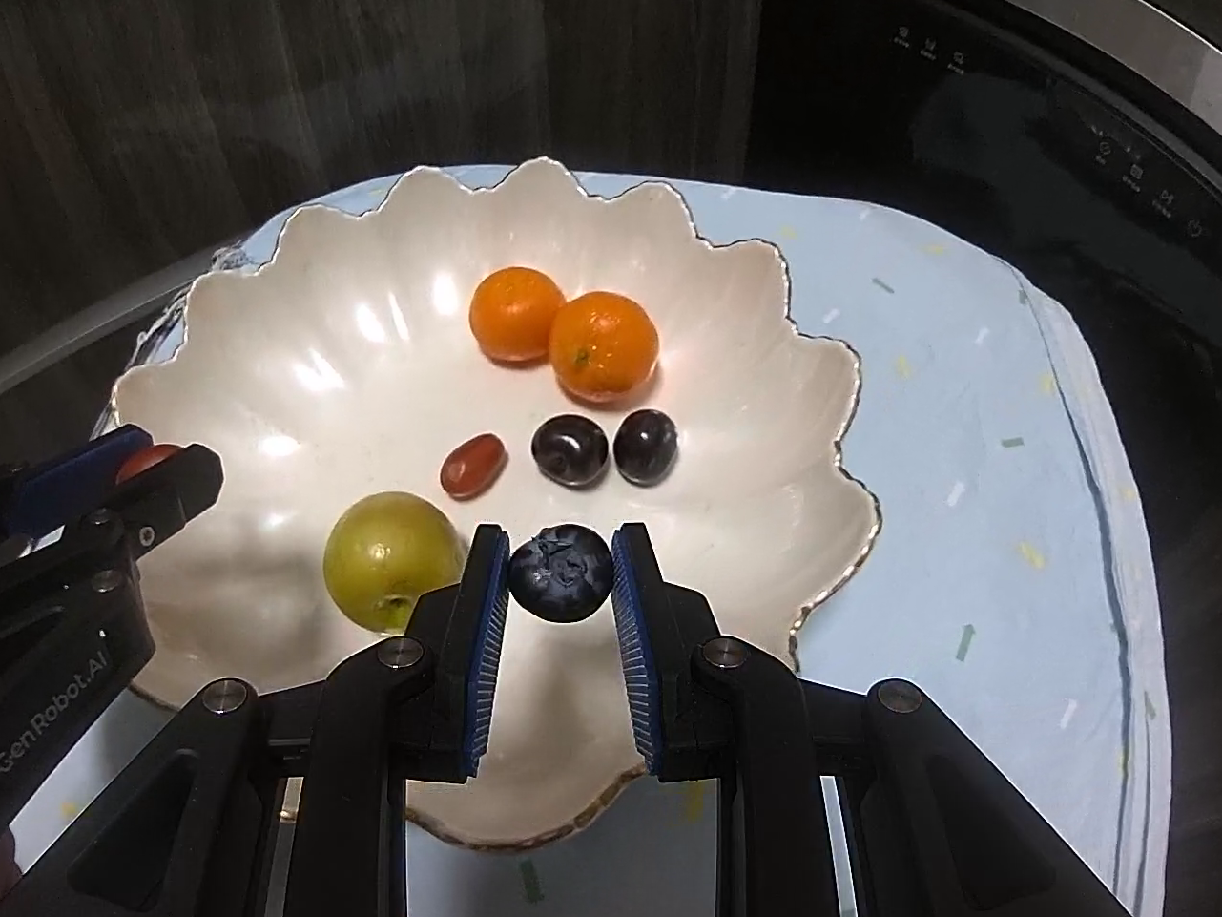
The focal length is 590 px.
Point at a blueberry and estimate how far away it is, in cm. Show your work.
Pixel: (560, 573)
Opposite edges: (522, 606), (605, 544)
Span in the image = √((605 - 522)² + (606 - 544)²) = 104 px
Actual span ≈ 2.1 cm
Depth = focal length × actual span / span in the image = 590 × 2.1 / 104 = 11.9 cm
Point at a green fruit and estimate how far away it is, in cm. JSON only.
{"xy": [390, 561], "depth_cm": 16.8}
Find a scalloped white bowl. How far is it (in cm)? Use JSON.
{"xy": [245, 336], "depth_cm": 25.0}
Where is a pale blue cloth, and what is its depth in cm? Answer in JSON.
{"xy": [961, 413], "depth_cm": 24.3}
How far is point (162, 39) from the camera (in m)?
0.317
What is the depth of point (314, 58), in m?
0.395
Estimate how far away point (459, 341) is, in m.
0.287
